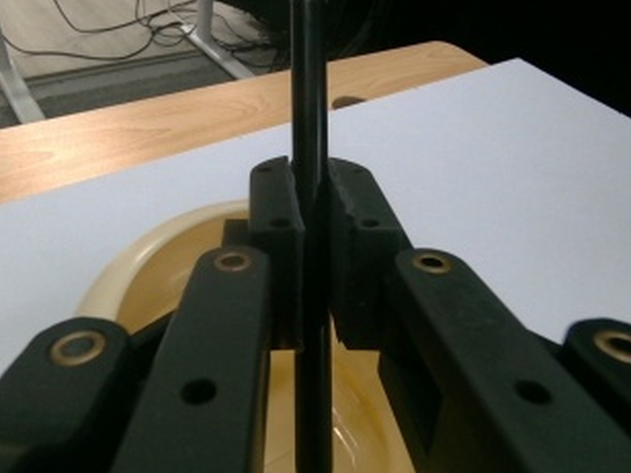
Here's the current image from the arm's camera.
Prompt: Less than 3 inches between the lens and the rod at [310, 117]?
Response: Nope

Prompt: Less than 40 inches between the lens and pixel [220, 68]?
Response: Nope

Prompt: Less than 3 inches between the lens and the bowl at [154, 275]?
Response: Nope

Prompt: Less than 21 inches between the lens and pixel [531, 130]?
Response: Yep

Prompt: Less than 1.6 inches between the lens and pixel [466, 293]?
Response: Nope

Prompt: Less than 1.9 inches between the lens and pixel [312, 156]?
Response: Nope

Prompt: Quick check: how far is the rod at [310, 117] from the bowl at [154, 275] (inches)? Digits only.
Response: 2.2

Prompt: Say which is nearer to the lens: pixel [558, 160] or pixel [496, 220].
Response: pixel [496, 220]

